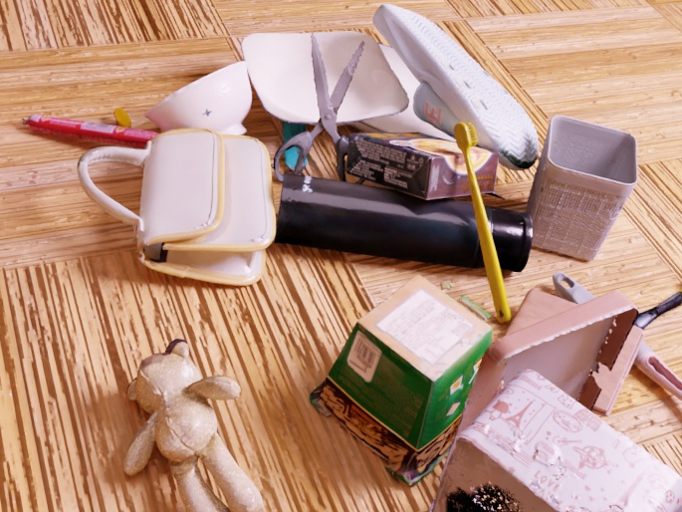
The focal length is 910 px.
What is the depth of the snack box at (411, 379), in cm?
73.0
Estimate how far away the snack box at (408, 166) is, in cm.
91.0
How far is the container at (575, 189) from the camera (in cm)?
93.0
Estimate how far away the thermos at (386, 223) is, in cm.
89.2
